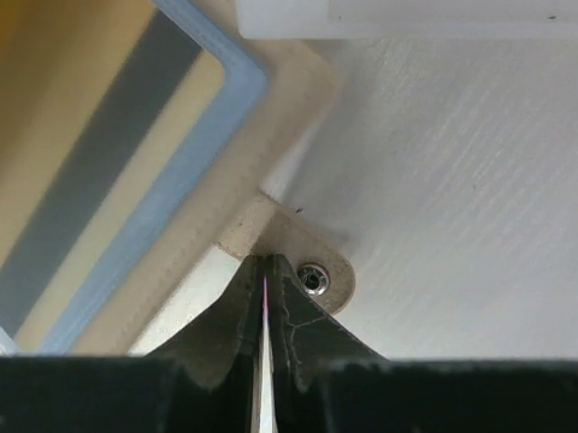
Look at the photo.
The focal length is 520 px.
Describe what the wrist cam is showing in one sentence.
Dark gripper fingers are over a tan tab with a round metal fitting, next to a tan object with blue and dark grey bands, on a pale surface with a white object at the top edge.
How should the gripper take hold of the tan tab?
Pinch it gently by its edges.
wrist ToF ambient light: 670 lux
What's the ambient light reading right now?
670 lux
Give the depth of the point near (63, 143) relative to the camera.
about 11.2 cm
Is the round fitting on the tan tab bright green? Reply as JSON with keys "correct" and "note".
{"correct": false, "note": "The round fitting is metallic with a dark centre, not green."}
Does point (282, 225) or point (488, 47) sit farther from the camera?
point (282, 225)
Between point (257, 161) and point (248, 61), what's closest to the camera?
point (248, 61)
